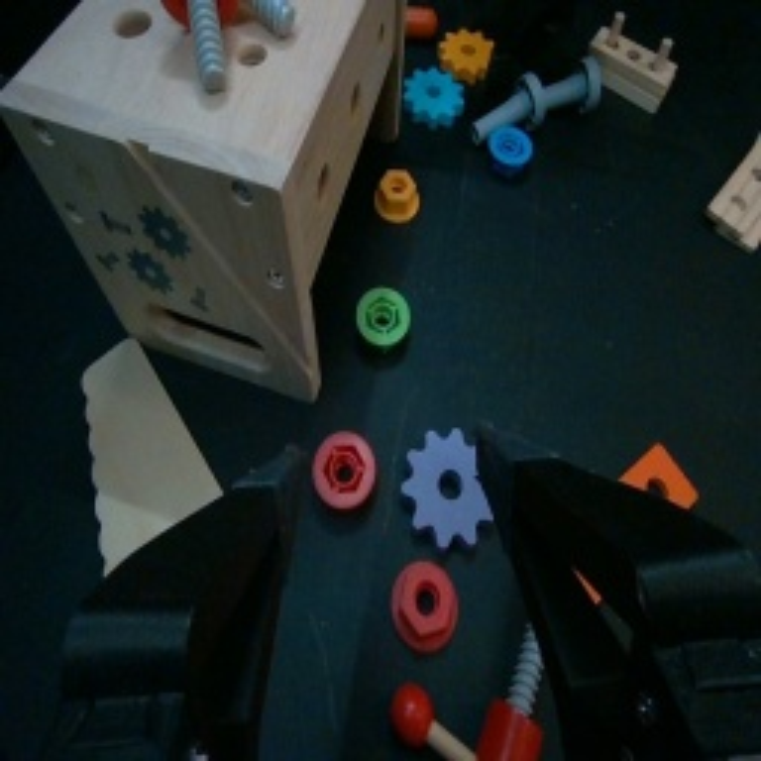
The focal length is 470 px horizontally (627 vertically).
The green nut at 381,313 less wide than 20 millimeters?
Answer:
No
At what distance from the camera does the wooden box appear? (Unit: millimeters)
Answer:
~168 millimeters
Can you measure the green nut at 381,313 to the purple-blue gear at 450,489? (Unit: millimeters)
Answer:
~88 millimeters
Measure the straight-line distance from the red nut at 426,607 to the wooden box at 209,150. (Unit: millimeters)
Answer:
~176 millimeters
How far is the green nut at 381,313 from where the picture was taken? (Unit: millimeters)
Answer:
~280 millimeters
